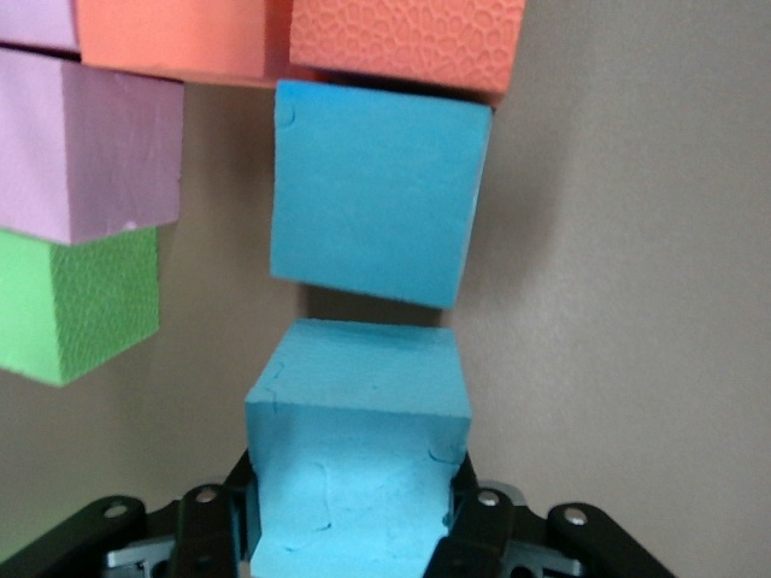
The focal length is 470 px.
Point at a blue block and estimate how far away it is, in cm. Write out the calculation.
Position in the image: (378, 167)
Edges: (353, 292), (386, 91)
Apparent span = sqrt((386 - 353)**2 + (292 - 91)**2) = 204 px
True span ~ 5.9 cm
Depth = focal length * true span / apparent span = 470 * 5.9 / 204 = 13.6 cm
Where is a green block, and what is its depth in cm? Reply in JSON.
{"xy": [78, 304], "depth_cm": 18.3}
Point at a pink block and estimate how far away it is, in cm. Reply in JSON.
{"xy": [89, 135], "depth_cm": 15.6}
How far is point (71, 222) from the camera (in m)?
0.158
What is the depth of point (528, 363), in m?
0.205
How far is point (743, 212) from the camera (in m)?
0.170
